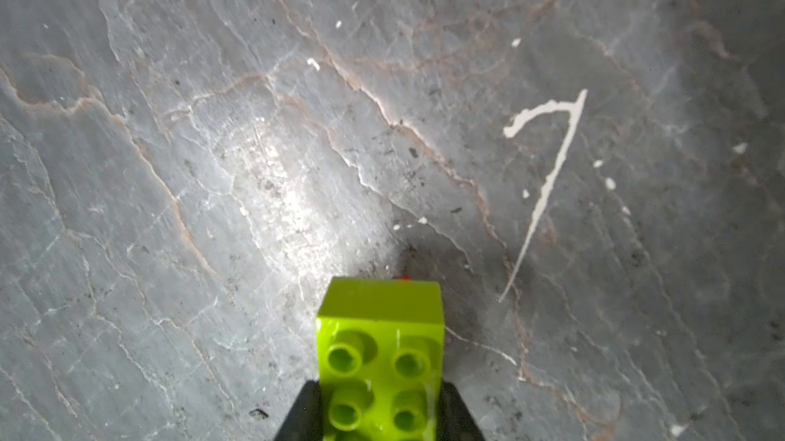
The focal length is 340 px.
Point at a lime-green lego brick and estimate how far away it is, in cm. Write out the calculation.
Pixel: (380, 328)
Endpoints: (322, 391), (439, 391)
Size in the image = 439 - 322 = 117 px
Physical size ≈ 3.0 cm
Depth = focal length · physical size / size in the image = 340 · 3.0 / 117 = 8.7 cm
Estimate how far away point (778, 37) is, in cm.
8.8
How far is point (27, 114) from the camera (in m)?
0.137
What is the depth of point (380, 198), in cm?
11.8
